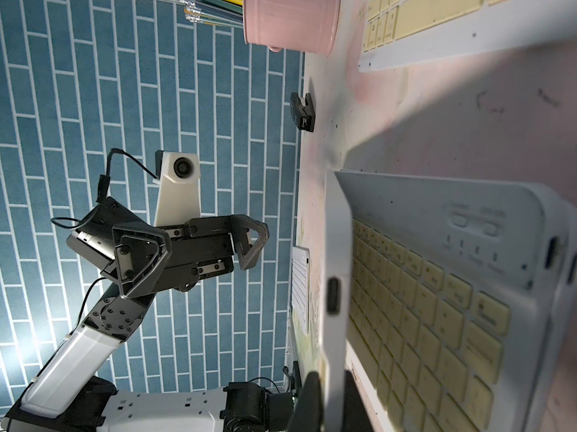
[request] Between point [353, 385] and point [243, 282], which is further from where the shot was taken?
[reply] Point [243, 282].
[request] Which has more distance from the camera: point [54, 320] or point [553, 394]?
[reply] Point [54, 320].
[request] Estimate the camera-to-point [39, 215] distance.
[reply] 72.9 cm.
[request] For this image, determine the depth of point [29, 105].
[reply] 68.4 cm.
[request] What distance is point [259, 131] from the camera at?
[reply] 72.9 cm.
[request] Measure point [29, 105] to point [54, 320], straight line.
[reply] 49.4 cm.
